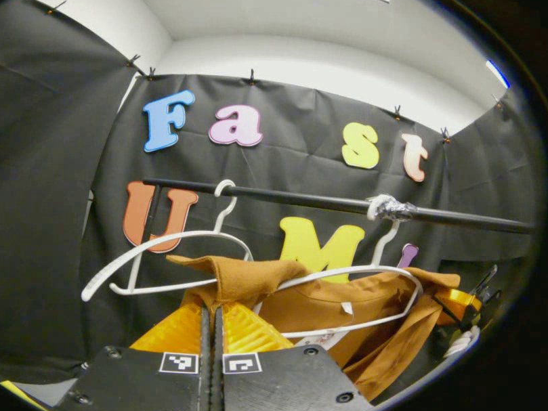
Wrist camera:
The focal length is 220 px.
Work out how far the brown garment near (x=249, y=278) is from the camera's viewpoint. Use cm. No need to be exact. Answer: 15
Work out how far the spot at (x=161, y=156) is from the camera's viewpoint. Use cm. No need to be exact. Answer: 75
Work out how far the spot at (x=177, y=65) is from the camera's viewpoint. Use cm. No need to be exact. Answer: 125
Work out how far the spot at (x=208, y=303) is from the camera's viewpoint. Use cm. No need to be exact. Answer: 12
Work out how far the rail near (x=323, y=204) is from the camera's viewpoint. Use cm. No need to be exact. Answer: 25
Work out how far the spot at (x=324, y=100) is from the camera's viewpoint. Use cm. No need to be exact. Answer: 86
